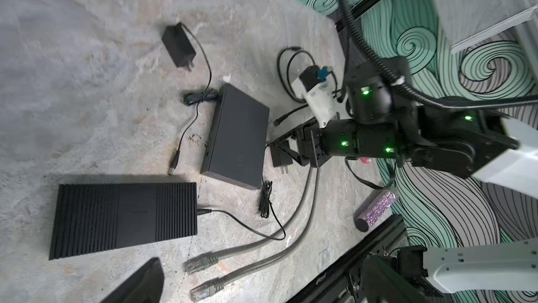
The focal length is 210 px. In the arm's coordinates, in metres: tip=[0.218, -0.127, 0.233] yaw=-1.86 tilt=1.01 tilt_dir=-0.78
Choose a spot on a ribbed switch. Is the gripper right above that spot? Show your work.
Ribbed switch: at (121, 218)
Where the gripper would land: (154, 247)
Gap right in the picture: about -0.042 m
Gap up in the picture: about 0.030 m
Picture right, in the arm's axes = (cos(yaw), sin(yaw)) = (cos(-1.86), sin(-1.86)) = (-0.285, -0.958)
Picture up, in the arm's axes = (-sin(yaw), cos(yaw)) = (0.958, -0.285)
Move = gap right * picture right + gap up * picture up = -0.042 * (-0.285, -0.958) + 0.030 * (0.958, -0.285) = (0.041, 0.032) m
Target = tip + move = (0.218, -0.127) + (0.041, 0.032) = (0.259, -0.095) m
Length of the move = sqrt(0.041^2 + 0.032^2) = 0.052 m
Lined up (within 0.02 m)? 0.052 >= 0.02, so no
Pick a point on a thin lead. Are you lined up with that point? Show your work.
Thin lead: at (227, 213)
Where the gripper would land: (154, 247)
Gap right in the picture: about 0.100 m
Gap up in the picture: about 0.043 m
Picture right, in the arm's axes = (cos(yaw), sin(yaw)) = (cos(-1.86), sin(-1.86)) = (-0.285, -0.958)
Picture up, in the arm's axes = (-sin(yaw), cos(yaw)) = (0.958, -0.285)
Move = gap right * picture right + gap up * picture up = 0.100 * (-0.285, -0.958) + 0.043 * (0.958, -0.285) = (0.013, -0.108) m
Target = tip + move = (0.218, -0.127) + (0.013, -0.108) = (0.231, -0.235) m
Length of the move = sqrt(0.013^2 + (-0.108)^2) = 0.109 m
Lined up (within 0.02 m)? 0.109 >= 0.02, so no
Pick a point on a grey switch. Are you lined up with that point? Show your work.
Grey switch: at (237, 135)
Where the gripper would land: (154, 247)
Gap right in the picture: about 0.100 m
Gap up in the picture: about 0.161 m
Picture right, in the arm's axes = (cos(yaw), sin(yaw)) = (cos(-1.86), sin(-1.86)) = (-0.285, -0.958)
Picture up, in the arm's axes = (-sin(yaw), cos(yaw)) = (0.958, -0.285)
Move = gap right * picture right + gap up * picture up = 0.100 * (-0.285, -0.958) + 0.161 * (0.958, -0.285) = (0.126, -0.142) m
Target = tip + move = (0.218, -0.127) + (0.126, -0.142) = (0.344, -0.269) m
Length of the move = sqrt(0.126^2 + (-0.142)^2) = 0.190 m
Lined up (within 0.02 m)? 0.190 >= 0.02, so no
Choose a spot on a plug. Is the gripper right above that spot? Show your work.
Plug: at (204, 211)
Where the gripper would land: (154, 247)
Gap right in the picture: about 0.056 m
Gap up in the picture: about 0.043 m
Picture right, in the arm's axes = (cos(yaw), sin(yaw)) = (cos(-1.86), sin(-1.86)) = (-0.285, -0.958)
Picture up, in the arm's axes = (-sin(yaw), cos(yaw)) = (0.958, -0.285)
Move = gap right * picture right + gap up * picture up = 0.056 * (-0.285, -0.958) + 0.043 * (0.958, -0.285) = (0.025, -0.066) m
Target = tip + move = (0.218, -0.127) + (0.025, -0.066) = (0.243, -0.193) m
Length of the move = sqrt(0.025^2 + (-0.066)^2) = 0.071 m
Lined up (within 0.02 m)? 0.071 >= 0.02, so no
